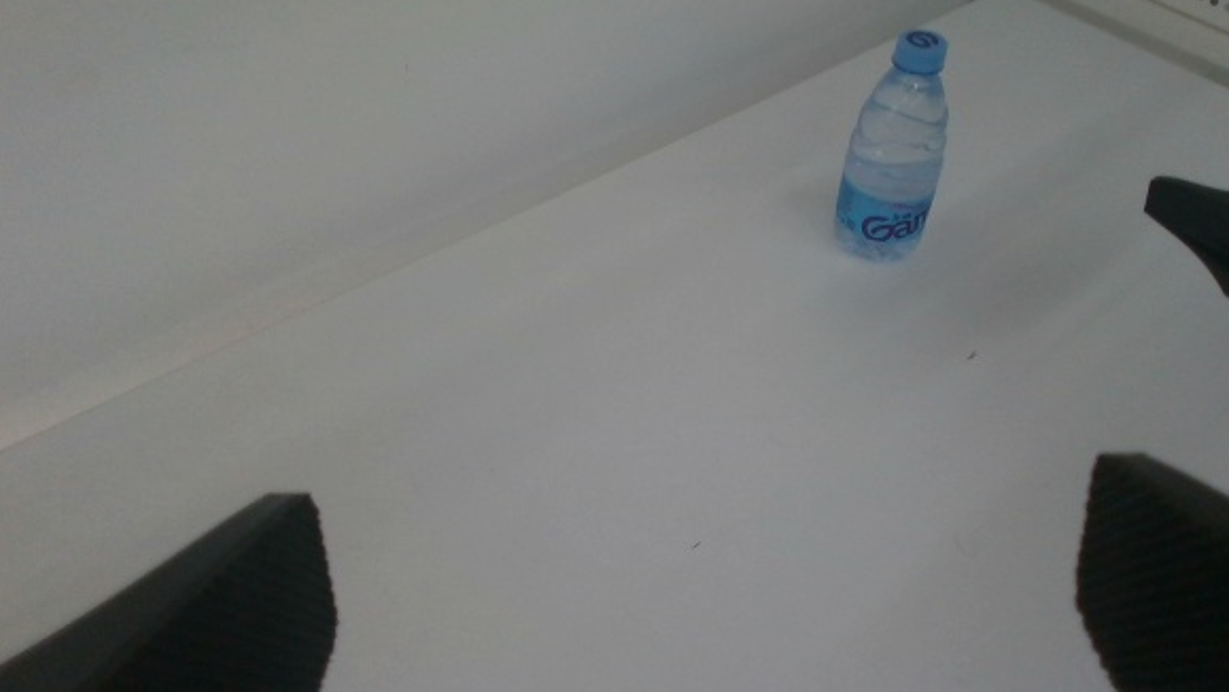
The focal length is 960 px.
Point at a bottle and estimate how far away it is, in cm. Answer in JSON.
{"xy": [894, 151], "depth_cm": 62.4}
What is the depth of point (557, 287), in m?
0.653
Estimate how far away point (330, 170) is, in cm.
65.0
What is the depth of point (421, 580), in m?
0.510
